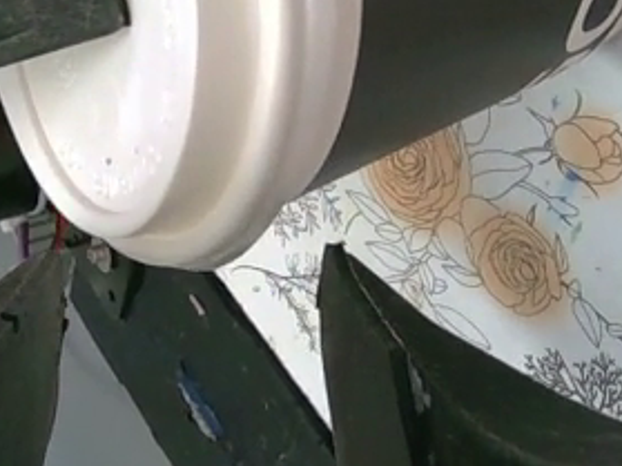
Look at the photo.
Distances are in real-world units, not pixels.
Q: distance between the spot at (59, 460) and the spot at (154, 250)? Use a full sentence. The spot at (154, 250) lies at a distance from the spot at (59, 460) of about 50.5 cm.
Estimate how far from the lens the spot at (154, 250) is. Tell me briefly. The spot at (154, 250) is at a depth of 13.3 cm.
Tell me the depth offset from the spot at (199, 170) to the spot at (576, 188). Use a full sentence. The difference in camera distance, the spot at (576, 188) minus the spot at (199, 170), is 10.1 cm.
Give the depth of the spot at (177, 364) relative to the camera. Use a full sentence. In this image, the depth of the spot at (177, 364) is roughly 40.8 cm.
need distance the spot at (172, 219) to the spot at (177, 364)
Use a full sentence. distance from the spot at (172, 219) to the spot at (177, 364) is roughly 29.6 cm
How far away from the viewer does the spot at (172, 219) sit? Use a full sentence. The distance between the camera and the spot at (172, 219) comes out to 12.2 cm.
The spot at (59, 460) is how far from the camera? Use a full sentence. The estimated depth of the spot at (59, 460) from the camera is 59.2 cm.
